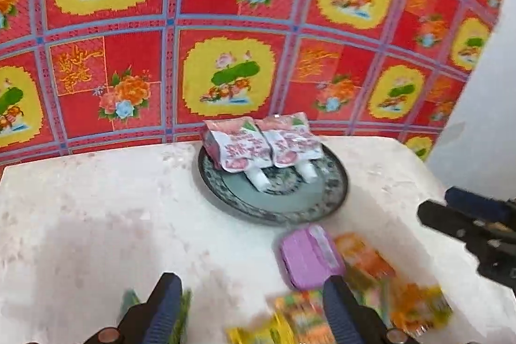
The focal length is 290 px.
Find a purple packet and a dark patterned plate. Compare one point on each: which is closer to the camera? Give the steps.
Purple packet: pixel (308, 261), depth: about 24.1 cm
Dark patterned plate: pixel (286, 208), depth: about 29.8 cm
Depths: 24.1 < 29.8
Answer: purple packet
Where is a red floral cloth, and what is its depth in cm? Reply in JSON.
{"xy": [215, 2], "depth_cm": 24.8}
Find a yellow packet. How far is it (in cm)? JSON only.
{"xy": [257, 340], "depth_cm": 20.0}
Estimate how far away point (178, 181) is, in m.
0.31
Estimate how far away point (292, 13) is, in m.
0.28
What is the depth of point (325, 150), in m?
0.36
